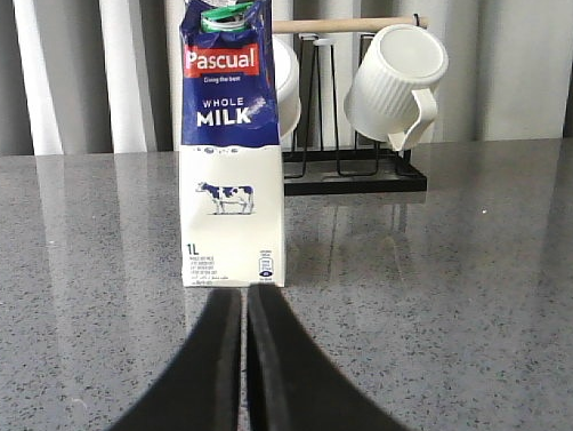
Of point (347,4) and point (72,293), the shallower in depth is point (72,293).
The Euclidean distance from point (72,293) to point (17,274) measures 6 centimeters.
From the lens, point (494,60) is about 79 centimeters away.
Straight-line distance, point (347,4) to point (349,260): 39 centimeters.
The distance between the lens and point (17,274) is 44 centimeters.
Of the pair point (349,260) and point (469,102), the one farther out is point (469,102).
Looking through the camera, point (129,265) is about 45 centimeters away.
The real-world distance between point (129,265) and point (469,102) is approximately 56 centimeters.
